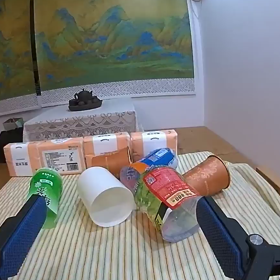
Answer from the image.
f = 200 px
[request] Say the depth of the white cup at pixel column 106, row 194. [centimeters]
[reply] 28.6 cm
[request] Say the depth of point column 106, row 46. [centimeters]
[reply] 164.7 cm
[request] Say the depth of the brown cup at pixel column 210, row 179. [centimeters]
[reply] 33.0 cm
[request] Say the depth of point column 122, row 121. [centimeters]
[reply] 113.8 cm
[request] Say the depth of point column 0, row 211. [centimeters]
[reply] 31.7 cm
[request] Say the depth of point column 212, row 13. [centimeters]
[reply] 133.5 cm
